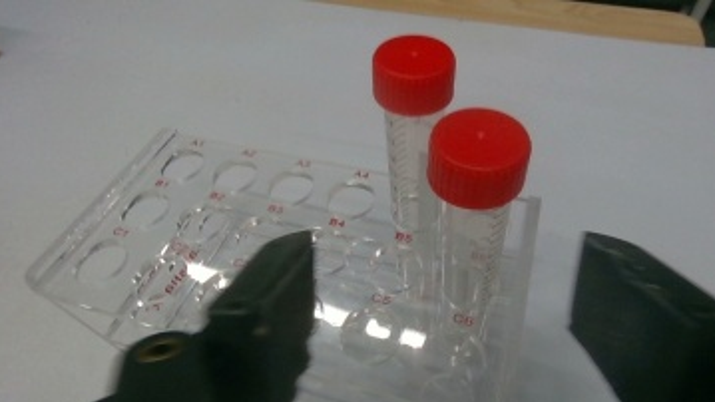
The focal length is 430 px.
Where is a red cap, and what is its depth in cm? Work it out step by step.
Pixel: (413, 58)
Edges: (373, 75), (453, 75)
Span in pixels = 453 − 373 = 80 px
Actual span ≈ 1.9 cm
Distance = focal length × actual span ÷ span in pixels = 430 × 1.9 ÷ 80 = 10.2 cm
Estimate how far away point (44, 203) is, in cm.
25.7
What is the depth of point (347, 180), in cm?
16.0
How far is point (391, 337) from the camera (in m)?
0.121
